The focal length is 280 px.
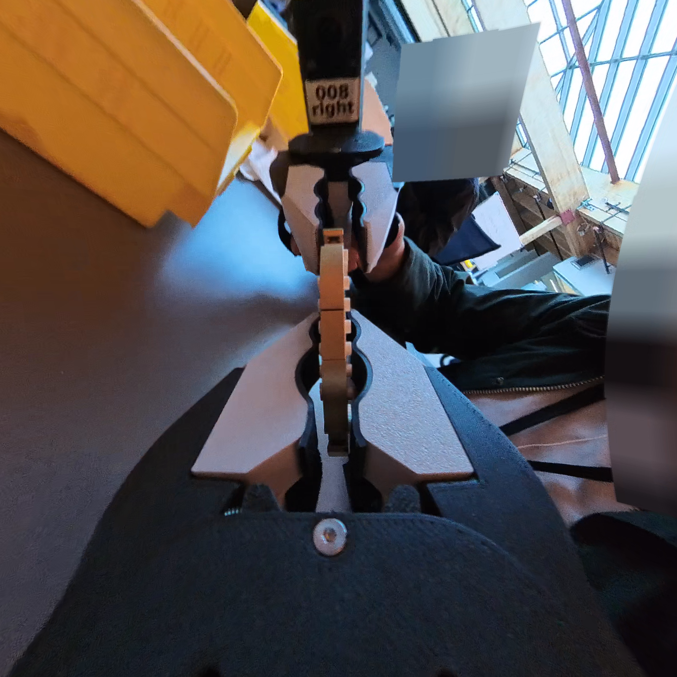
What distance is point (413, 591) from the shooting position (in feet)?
0.14

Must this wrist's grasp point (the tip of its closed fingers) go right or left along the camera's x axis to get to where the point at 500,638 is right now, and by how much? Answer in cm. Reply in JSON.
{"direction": "right", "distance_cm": 2.3}

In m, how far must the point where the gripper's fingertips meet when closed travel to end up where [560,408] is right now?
0.30

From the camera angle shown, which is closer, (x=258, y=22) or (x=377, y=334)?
(x=377, y=334)

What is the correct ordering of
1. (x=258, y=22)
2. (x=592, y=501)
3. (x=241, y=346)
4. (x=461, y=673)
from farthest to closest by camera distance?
(x=258, y=22), (x=592, y=501), (x=241, y=346), (x=461, y=673)

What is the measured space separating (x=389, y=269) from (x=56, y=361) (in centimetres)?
30.5

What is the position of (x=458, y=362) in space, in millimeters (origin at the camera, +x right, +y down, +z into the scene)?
(197, 40, 465)

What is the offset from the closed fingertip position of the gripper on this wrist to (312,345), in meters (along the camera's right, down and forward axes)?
(-0.009, 0.017, -0.046)

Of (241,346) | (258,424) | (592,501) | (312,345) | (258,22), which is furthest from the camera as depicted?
(258,22)

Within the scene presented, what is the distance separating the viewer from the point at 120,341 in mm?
142

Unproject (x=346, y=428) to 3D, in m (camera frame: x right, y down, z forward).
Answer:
(0.003, 0.031, 0.097)

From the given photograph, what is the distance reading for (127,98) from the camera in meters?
0.13

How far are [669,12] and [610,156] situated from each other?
1.65 meters

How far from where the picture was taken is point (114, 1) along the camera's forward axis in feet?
0.36

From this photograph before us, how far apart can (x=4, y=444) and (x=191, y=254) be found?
148 mm

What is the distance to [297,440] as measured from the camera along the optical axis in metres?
0.07

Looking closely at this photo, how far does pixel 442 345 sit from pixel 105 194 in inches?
17.60

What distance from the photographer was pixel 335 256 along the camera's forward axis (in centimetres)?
9.7

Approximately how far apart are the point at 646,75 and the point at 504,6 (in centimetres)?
246.0

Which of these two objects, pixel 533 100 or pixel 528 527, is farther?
pixel 533 100

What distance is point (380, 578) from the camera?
4.5 centimetres

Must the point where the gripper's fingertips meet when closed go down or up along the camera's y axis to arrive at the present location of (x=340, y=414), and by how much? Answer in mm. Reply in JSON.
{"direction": "down", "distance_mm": 40}

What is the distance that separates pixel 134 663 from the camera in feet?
0.12

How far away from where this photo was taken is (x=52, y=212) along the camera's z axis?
14.7 centimetres

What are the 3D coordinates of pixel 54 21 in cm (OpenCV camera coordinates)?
(-11.5, -12.8, 11.5)

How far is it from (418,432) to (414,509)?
0.02 m

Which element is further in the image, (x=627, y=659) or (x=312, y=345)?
(x=312, y=345)
